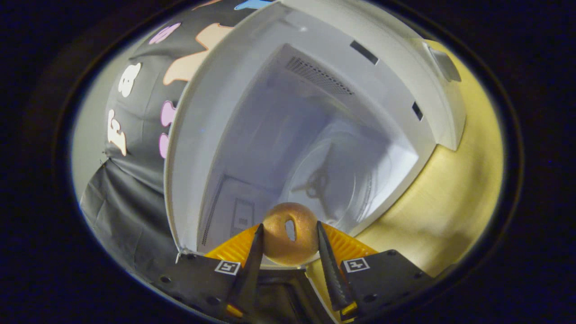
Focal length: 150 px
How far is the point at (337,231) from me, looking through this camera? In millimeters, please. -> 108 mm or so.
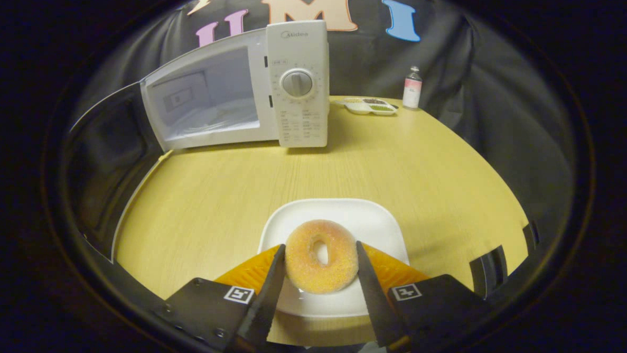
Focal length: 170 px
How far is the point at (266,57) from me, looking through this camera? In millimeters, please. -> 193 mm or so.
